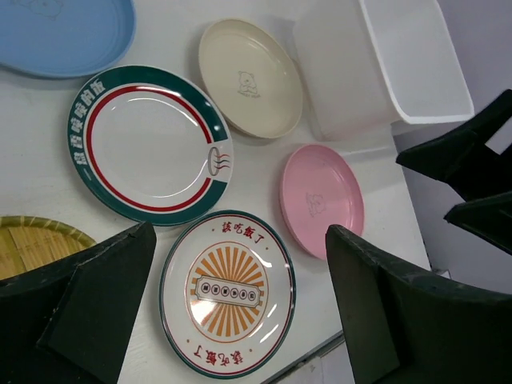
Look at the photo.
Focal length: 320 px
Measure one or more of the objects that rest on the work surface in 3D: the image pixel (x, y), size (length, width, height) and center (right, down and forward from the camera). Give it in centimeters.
1. white plate with orange stripes: [228, 289]; [19.3, 18.5, 1.7]; [-2.9, 12.5, 39.8] cm

